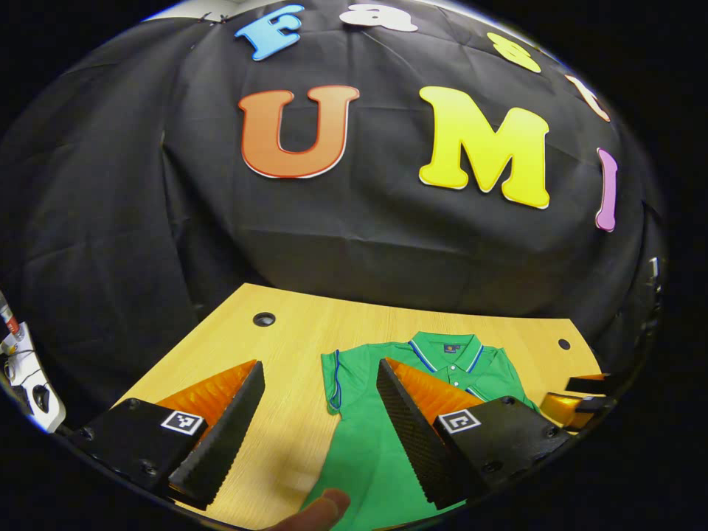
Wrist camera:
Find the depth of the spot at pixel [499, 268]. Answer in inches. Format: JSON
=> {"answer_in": 20.1}
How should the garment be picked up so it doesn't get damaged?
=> Pinch the fabric gently, without tugging
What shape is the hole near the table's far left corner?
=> Round, roughly an oval from this angle
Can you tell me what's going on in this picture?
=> A two-jawed gripper hovers over a wooden table with a green polo shirt laid on it, in front of a black cloth backdrop decorated with colourful letters.
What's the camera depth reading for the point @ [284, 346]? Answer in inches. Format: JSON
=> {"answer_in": 15.8}
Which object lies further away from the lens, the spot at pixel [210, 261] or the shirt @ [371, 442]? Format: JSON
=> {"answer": "spot at pixel [210, 261]"}
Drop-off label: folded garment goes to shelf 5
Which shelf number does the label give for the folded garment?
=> Shelf 5
